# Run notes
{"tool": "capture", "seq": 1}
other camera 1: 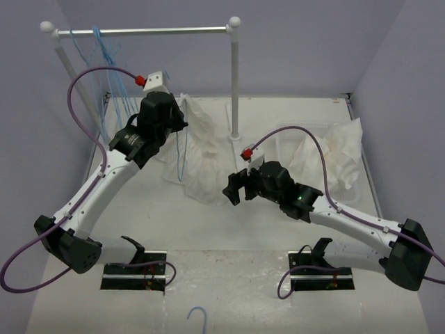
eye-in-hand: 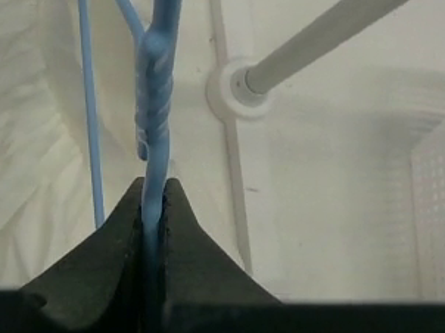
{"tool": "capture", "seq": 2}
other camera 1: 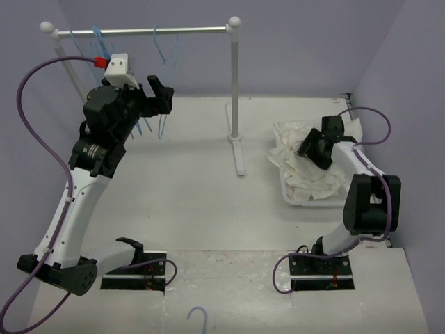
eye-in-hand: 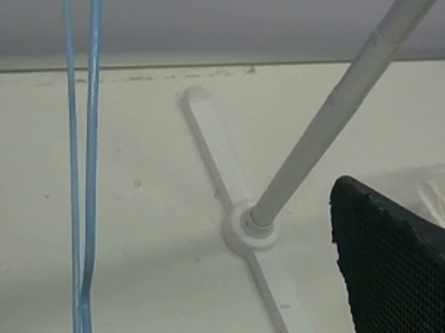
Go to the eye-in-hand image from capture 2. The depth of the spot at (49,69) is 67.7 centimeters.
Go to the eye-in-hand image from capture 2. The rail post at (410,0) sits 34.3 centimeters from the camera.
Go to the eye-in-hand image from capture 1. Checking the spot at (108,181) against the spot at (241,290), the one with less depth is the spot at (241,290).
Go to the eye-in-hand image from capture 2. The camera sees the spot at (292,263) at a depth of 63.8 centimeters.
